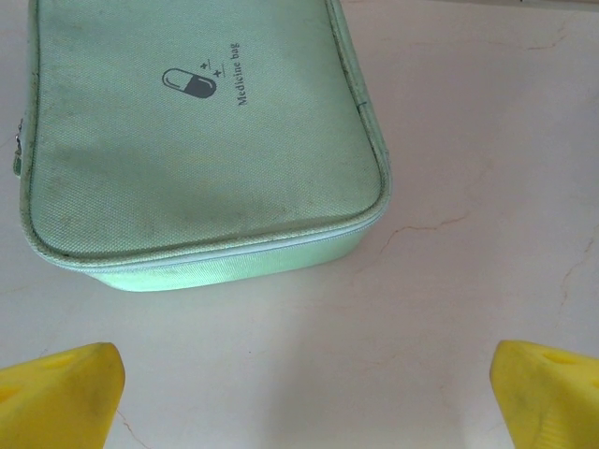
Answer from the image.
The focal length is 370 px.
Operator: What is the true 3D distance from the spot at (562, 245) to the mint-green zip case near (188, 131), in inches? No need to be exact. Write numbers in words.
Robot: thirteen inches
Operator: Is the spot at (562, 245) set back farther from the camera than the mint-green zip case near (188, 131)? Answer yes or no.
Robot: yes
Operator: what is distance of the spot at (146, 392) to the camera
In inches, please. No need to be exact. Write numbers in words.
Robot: ten inches
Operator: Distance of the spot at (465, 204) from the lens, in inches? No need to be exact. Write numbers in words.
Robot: thirteen inches
